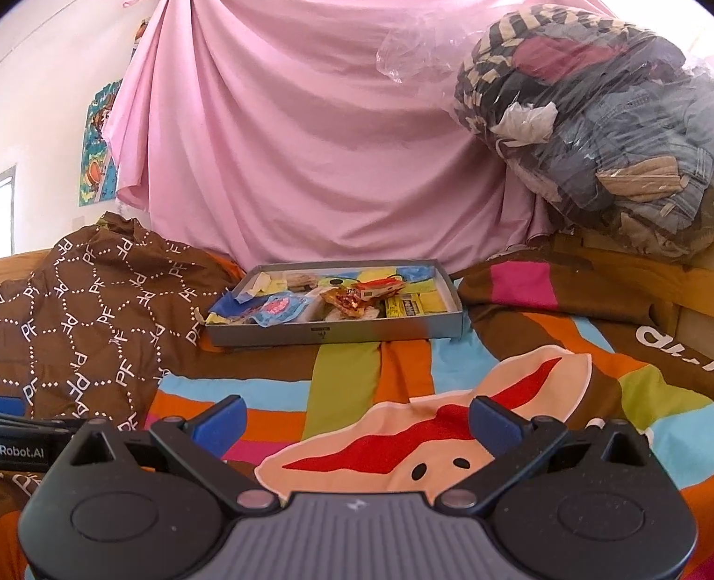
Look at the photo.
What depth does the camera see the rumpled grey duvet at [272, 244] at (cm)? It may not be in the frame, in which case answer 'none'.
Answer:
none
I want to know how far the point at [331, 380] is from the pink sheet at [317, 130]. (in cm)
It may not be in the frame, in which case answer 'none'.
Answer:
51.2
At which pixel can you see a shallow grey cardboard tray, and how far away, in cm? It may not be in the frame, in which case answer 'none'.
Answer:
[335, 333], 43.2 centimetres
